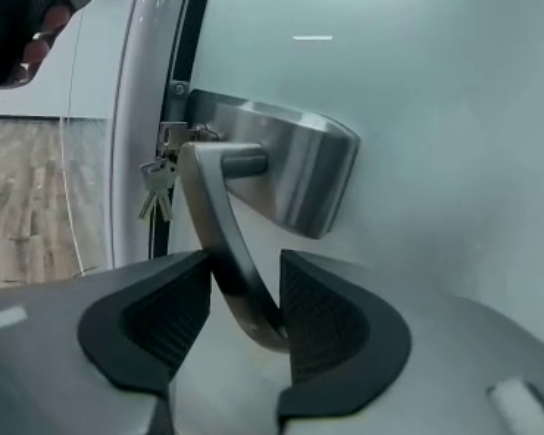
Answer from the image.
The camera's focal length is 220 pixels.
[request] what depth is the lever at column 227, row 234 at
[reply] 9.8cm.
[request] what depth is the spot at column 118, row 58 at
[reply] 12.1cm.
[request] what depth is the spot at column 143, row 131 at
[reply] 15.0cm.
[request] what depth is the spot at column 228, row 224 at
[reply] 9.9cm.
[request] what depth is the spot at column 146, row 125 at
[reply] 14.9cm.
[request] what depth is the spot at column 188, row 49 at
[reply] 13.0cm.
